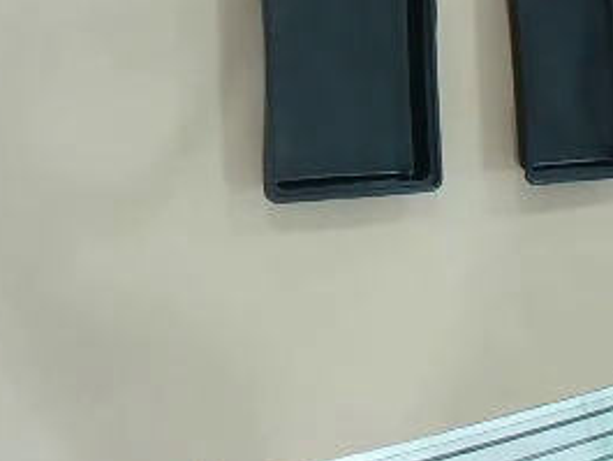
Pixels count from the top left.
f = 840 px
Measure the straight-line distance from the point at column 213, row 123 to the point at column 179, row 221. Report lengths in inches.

Around 3 inches.

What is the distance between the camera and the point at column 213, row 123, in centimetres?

Around 61 centimetres.

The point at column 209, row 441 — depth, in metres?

Around 0.62 metres.

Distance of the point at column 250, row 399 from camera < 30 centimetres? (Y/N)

N.

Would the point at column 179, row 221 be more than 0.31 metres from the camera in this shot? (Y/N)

Y.

